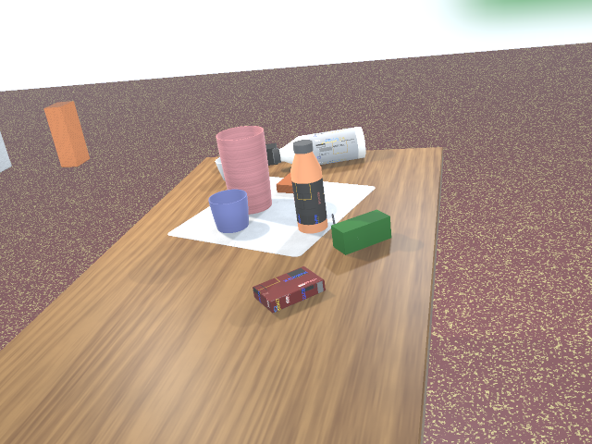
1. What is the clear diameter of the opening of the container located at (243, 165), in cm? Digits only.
7.8
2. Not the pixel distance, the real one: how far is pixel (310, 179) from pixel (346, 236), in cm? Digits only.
11.1
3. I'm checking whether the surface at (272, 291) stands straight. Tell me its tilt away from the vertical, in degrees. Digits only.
90
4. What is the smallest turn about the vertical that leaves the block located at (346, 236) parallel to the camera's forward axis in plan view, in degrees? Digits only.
65
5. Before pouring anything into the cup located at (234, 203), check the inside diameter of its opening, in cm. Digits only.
6.1
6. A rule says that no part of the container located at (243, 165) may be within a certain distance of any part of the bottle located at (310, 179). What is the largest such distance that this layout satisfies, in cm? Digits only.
9.3
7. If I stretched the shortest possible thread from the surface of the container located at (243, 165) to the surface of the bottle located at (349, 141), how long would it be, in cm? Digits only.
12.3
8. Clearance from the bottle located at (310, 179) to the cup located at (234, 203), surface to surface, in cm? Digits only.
8.3
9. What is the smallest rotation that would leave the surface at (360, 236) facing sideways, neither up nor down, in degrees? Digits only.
0
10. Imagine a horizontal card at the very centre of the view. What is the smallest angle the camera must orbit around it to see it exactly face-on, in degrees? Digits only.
66
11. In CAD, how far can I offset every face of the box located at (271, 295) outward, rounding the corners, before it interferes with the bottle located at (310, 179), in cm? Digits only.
13.3
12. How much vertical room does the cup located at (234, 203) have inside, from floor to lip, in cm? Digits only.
4.5
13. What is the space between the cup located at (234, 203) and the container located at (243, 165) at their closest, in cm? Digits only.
1.2
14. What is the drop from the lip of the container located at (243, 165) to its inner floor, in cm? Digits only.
13.3
